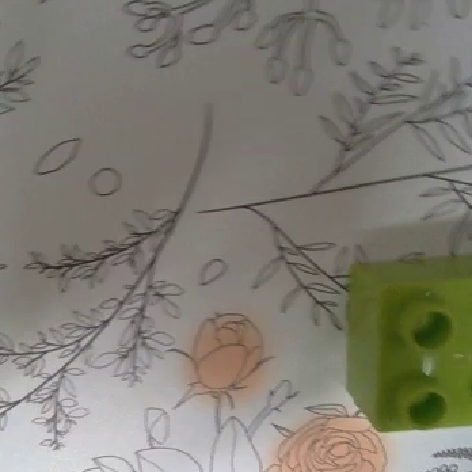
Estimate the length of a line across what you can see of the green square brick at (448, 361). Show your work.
Real size: about 3.5 cm
Edge pixels: (442, 256), (453, 426)
Size in the image = sqrt((453 - 442)^2 + (426 - 256)^2) = 170 px
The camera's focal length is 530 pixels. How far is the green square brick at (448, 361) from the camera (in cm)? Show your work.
Distance from the camera = focal length * real size / size in the image = 530 * 3.5 / 170 = 10.9 cm
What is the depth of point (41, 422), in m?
0.130
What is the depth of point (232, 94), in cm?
10.8
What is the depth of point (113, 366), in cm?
12.6
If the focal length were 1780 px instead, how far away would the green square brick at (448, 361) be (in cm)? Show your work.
Distance from the camera = focal length * real size / size in the image = 1780 * 3.5 / 170 = 36.6 cm
